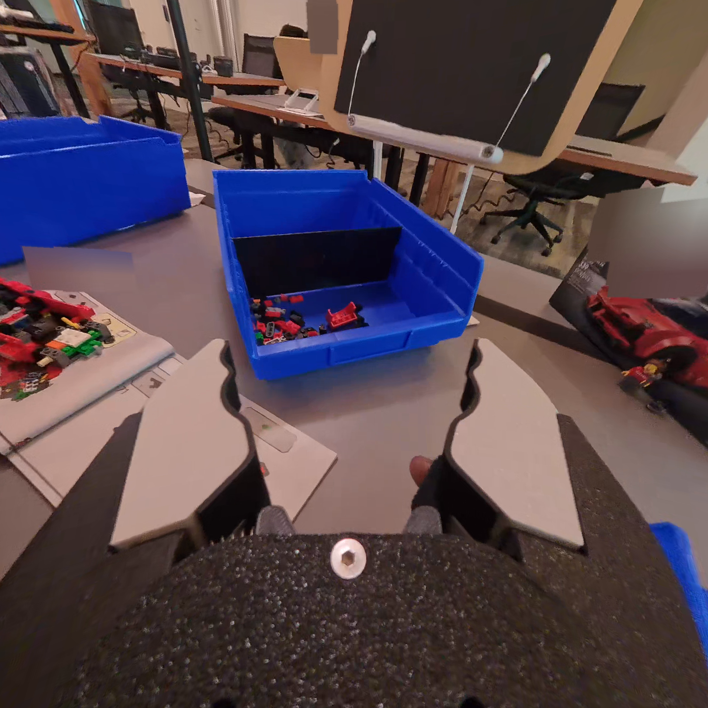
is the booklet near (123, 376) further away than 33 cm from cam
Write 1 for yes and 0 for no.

0

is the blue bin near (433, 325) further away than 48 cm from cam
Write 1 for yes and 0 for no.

0

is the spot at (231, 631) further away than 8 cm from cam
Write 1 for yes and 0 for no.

0

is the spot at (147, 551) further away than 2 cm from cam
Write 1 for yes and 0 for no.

1

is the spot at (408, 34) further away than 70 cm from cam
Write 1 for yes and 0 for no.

0

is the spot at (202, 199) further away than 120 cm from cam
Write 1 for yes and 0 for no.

0

